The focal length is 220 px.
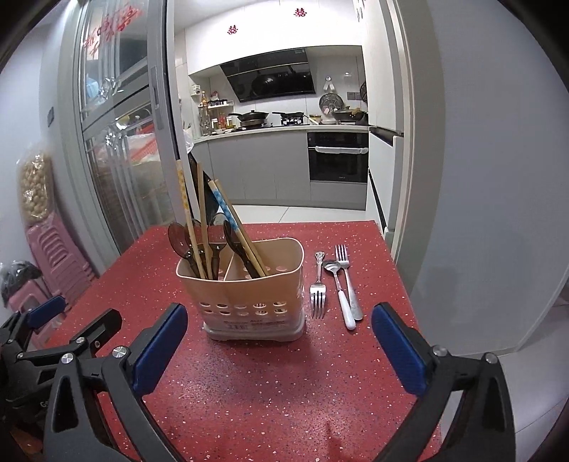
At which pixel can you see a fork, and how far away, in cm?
(317,295), 35.2 cm

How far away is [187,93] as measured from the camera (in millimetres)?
1870

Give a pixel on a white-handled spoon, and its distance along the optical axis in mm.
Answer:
[340, 288], 370 mm

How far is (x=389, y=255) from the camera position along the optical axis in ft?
1.434

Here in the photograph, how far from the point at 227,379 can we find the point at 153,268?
360mm

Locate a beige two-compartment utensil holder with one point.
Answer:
[249,291]

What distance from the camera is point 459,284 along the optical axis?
419 millimetres

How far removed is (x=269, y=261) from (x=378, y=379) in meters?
0.225

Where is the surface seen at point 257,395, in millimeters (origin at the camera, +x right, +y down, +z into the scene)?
(-27, 191, 227)

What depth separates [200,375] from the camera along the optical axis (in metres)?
0.252

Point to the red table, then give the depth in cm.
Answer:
(285, 373), 25.2 cm

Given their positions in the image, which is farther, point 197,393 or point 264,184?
point 264,184

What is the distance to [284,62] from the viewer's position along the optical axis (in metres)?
1.559

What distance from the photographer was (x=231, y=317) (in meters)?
0.272

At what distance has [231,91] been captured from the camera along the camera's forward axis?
2.044m

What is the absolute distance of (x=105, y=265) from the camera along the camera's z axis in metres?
1.000

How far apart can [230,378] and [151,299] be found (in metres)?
0.254

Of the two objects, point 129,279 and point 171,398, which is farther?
point 129,279

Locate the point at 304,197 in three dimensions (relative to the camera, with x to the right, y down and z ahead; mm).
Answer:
(242, -429, 2027)

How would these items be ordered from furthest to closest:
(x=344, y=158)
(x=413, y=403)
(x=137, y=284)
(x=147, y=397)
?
1. (x=344, y=158)
2. (x=137, y=284)
3. (x=147, y=397)
4. (x=413, y=403)

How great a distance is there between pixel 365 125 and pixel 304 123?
2.007ft
